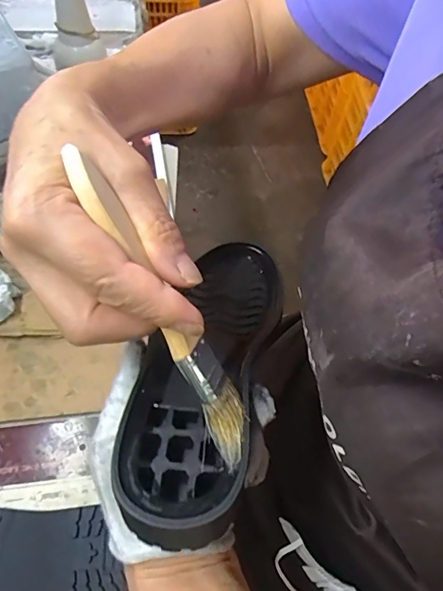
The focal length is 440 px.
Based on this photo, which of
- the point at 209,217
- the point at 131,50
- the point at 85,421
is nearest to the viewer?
the point at 131,50

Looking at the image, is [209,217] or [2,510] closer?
[2,510]

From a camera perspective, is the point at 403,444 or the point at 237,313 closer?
the point at 403,444

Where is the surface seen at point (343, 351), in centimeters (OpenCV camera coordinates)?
(5.1, 2.3, 18.3)

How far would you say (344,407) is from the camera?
0.629 ft

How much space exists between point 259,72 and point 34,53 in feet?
1.392

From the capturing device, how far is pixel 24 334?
0.387 meters

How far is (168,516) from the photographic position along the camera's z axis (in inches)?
6.86

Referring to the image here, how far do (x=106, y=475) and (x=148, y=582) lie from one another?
0.183ft

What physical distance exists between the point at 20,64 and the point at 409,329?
0.392 metres

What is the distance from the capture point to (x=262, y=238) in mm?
1522

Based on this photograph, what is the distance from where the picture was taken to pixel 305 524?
1.043 feet

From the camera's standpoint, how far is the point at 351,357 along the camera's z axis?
178 millimetres

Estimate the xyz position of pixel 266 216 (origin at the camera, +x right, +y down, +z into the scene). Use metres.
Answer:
(0.155, -0.272, 1.521)

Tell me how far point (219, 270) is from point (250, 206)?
4.488 feet

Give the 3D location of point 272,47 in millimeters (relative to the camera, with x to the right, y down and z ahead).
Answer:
(37, -181, 321)

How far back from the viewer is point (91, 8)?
0.649 meters

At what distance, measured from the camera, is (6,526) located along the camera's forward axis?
0.319 metres

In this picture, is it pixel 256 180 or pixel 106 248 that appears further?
pixel 256 180

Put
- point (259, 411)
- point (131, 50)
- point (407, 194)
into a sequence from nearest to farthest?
1. point (407, 194)
2. point (259, 411)
3. point (131, 50)

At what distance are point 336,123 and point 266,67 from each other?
1.192 m

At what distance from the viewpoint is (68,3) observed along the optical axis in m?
0.551

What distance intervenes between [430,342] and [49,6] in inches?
29.88
